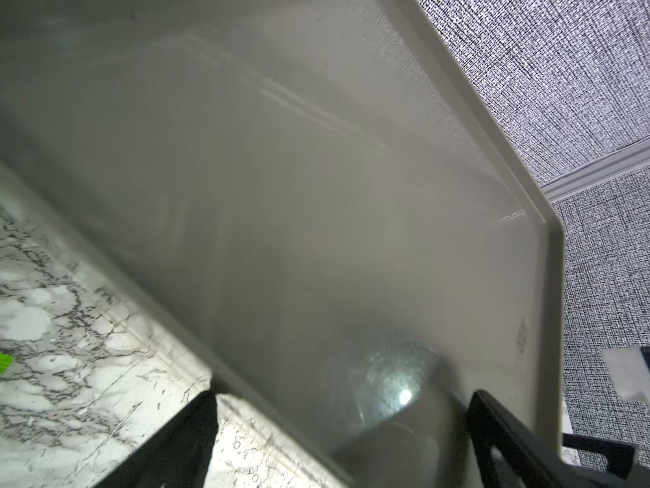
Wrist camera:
* **viewer distance to the point at [86, 409] (m):** 0.193
* **camera-to-point at [161, 373] distance (m):** 0.219
* **estimated depth of the point at [441, 366] (m):** 0.112
* **distance from camera to the point at [189, 123] (m):** 0.076
* **the point at [462, 415] depth (m):** 0.111
* **the point at [53, 458] camera depth (m):** 0.180
